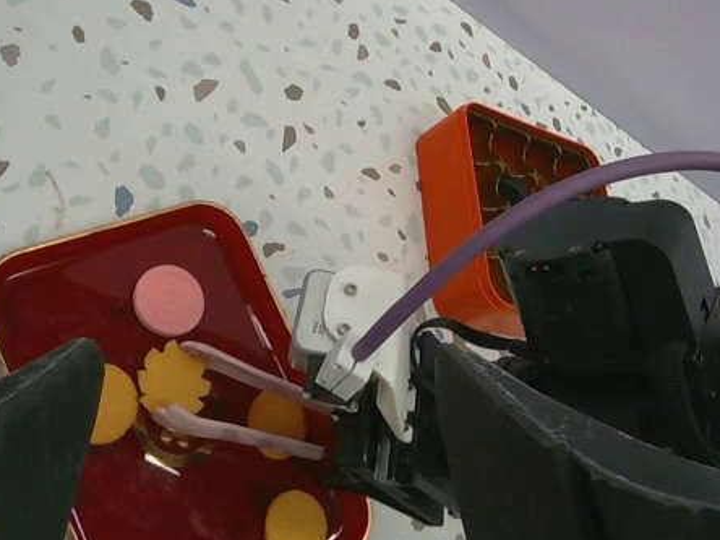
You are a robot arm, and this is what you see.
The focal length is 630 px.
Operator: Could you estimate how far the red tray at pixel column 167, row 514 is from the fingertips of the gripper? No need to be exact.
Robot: 240 mm
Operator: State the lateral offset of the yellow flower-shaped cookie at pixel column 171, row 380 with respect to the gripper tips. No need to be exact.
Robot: left: 66 mm
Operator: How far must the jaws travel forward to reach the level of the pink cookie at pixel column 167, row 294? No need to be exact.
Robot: 158 mm
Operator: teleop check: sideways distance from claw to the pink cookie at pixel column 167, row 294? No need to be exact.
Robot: left: 73 mm
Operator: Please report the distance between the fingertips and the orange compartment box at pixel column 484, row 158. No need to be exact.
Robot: 441 mm
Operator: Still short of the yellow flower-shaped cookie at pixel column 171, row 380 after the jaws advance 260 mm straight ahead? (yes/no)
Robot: no
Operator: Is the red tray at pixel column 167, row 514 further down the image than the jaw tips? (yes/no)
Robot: yes
